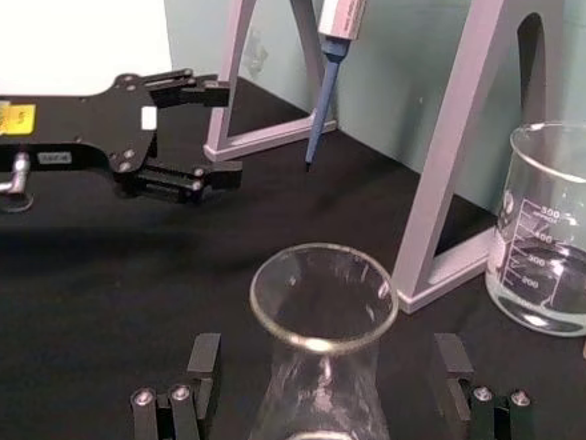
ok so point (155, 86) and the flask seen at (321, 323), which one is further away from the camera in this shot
It would be point (155, 86).
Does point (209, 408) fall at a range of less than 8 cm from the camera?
nope
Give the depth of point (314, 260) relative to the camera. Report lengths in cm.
Maybe 18.1 cm.
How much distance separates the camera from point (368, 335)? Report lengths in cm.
Approximately 15.3 cm.
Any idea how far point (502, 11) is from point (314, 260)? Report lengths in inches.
It comes to 7.8 in.
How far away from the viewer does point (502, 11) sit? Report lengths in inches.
Estimated at 11.1 in.
